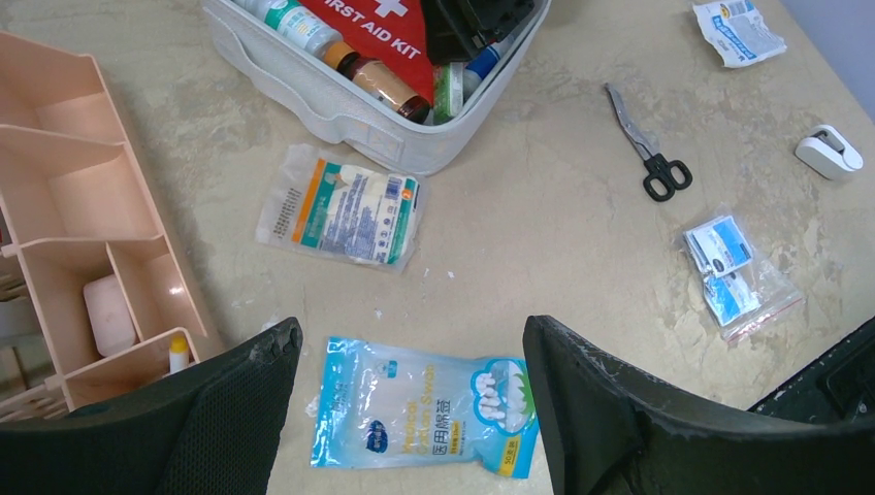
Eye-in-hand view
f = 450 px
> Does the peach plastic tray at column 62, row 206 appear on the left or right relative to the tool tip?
left
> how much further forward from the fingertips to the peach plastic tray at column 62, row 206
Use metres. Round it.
roughly 0.15 m
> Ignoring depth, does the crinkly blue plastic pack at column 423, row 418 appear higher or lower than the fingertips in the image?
lower
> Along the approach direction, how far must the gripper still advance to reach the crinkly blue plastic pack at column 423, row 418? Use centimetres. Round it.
roughly 5 cm
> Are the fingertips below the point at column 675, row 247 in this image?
yes
